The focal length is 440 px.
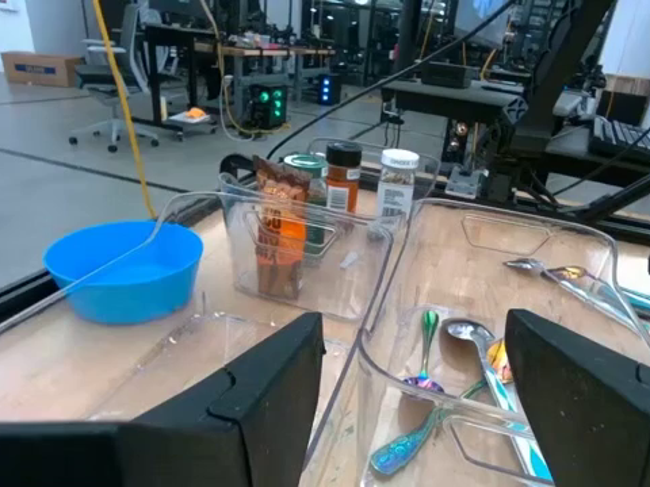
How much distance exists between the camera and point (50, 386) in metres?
0.30

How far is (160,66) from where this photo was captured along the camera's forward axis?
361.3 cm

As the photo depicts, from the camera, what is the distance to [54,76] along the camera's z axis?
4.38 m

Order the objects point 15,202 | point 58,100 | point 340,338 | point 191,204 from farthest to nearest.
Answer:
point 58,100 > point 15,202 > point 191,204 > point 340,338

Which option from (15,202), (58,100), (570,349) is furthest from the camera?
(58,100)

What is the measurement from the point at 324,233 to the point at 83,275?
0.20m

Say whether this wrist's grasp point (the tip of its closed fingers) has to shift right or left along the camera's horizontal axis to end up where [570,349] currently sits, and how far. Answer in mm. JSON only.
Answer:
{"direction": "right", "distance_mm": 23}

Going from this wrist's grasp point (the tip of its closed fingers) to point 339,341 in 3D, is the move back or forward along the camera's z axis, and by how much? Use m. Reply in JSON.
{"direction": "forward", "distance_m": 0.258}

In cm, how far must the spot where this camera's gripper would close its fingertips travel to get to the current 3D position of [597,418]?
4.9

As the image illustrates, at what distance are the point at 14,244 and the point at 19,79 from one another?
3.25 meters

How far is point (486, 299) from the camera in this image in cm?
44.7

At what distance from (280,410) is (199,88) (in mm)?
3959

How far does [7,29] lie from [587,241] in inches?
208.50

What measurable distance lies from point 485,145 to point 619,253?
25.5cm

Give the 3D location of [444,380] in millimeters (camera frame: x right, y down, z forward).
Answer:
(93, 106, 329)

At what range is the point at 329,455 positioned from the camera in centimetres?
26.0

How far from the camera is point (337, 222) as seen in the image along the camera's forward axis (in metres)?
0.38

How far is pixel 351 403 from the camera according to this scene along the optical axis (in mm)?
302

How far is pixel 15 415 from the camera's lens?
27.9 centimetres

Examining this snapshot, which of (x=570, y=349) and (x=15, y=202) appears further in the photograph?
(x=15, y=202)

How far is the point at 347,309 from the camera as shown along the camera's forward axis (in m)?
0.41

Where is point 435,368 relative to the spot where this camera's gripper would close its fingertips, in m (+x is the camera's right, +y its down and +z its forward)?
(0.067, 0.080, 0.234)

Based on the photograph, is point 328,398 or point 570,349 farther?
point 328,398

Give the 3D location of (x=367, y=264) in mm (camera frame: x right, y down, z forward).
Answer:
(39, 19, 388)

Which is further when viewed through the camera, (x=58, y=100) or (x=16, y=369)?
(x=58, y=100)

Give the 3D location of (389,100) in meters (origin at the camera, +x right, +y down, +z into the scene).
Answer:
(0.165, -0.362, 1.101)

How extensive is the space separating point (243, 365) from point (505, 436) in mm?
266
